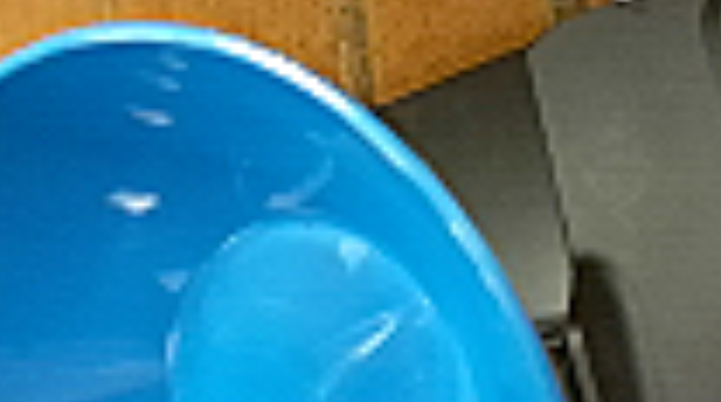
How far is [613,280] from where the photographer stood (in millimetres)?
422

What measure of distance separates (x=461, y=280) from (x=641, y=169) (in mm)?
333

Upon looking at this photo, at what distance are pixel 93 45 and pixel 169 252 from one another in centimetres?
7.1

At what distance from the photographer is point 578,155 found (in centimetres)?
44.9

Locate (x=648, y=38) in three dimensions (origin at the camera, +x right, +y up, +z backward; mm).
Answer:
(204, 116, -422)

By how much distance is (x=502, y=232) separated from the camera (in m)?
0.515

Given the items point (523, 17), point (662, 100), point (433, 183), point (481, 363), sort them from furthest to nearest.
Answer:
1. point (523, 17)
2. point (662, 100)
3. point (481, 363)
4. point (433, 183)

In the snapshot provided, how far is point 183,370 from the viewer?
19.9cm

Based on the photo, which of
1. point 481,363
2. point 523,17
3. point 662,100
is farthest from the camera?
point 523,17

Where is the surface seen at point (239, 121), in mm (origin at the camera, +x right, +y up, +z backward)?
(-29, 19, -152)

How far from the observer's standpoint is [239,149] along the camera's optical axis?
0.536 ft

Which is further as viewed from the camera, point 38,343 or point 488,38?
point 488,38

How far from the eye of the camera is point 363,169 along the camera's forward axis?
14.4cm

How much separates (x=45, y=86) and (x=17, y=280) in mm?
60

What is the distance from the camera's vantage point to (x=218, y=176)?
175mm

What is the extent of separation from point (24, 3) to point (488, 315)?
1651 millimetres

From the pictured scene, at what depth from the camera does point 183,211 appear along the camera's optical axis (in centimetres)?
18.4

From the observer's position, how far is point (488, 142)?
1.776ft

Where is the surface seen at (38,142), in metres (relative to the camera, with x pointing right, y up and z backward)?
(-0.080, 0.015, -0.166)

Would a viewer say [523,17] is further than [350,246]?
Yes

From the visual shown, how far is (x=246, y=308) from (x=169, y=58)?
81 millimetres

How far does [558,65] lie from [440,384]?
363mm

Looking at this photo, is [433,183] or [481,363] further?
[481,363]
